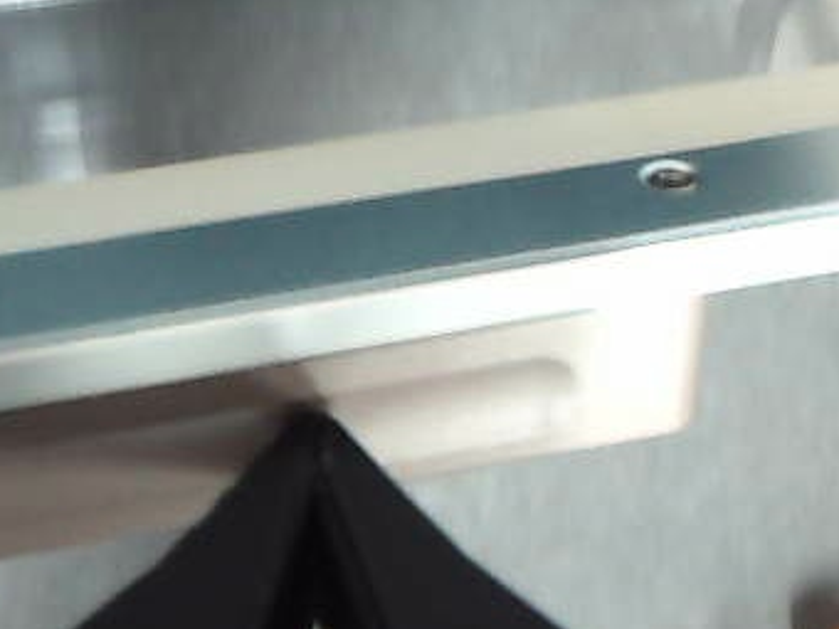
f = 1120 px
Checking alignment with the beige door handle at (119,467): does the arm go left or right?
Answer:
left
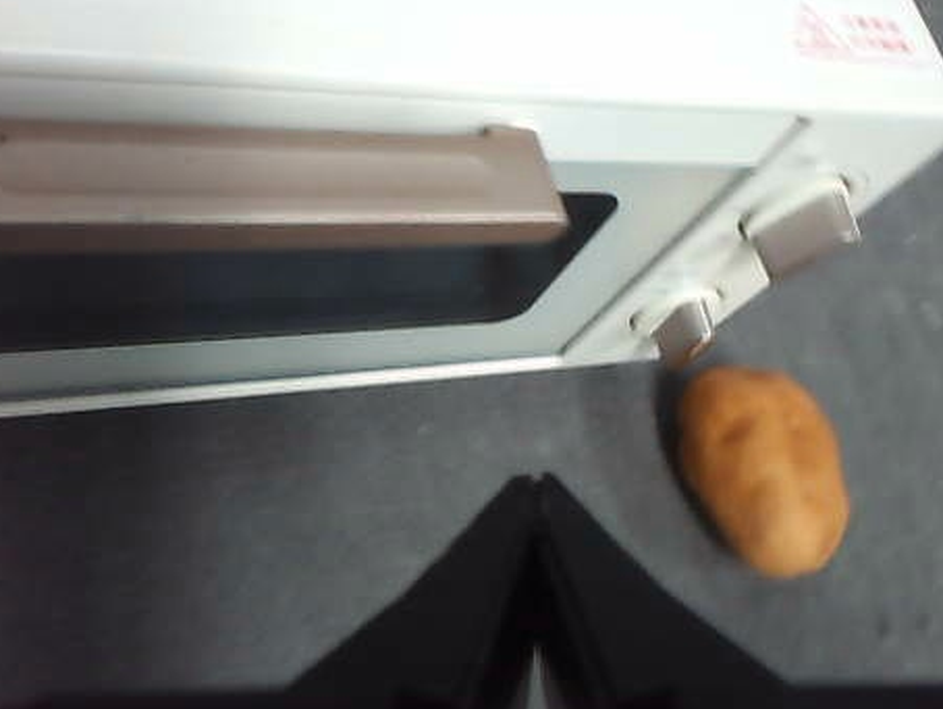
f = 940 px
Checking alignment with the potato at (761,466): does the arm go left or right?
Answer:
right
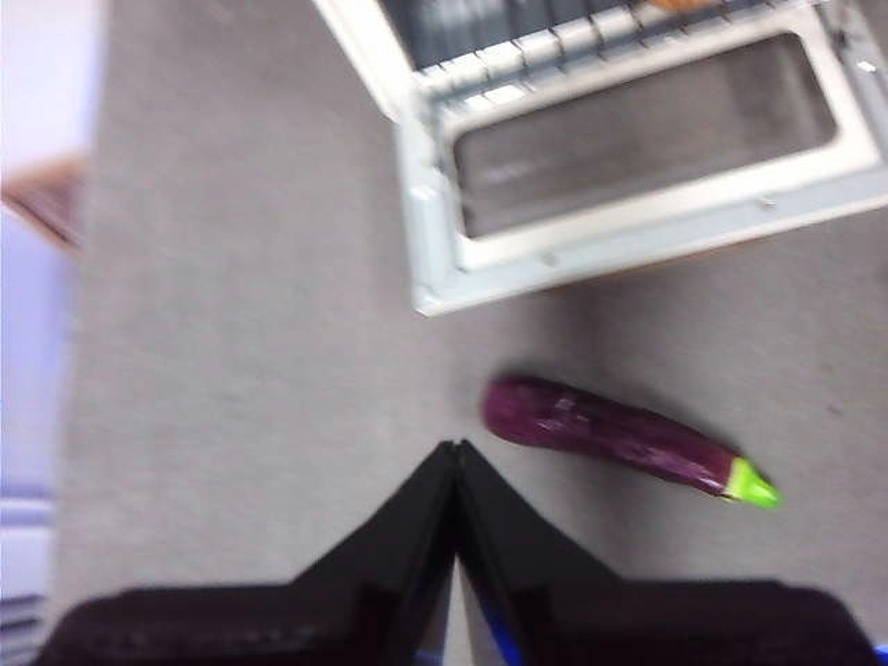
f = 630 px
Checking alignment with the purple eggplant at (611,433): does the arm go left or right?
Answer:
right
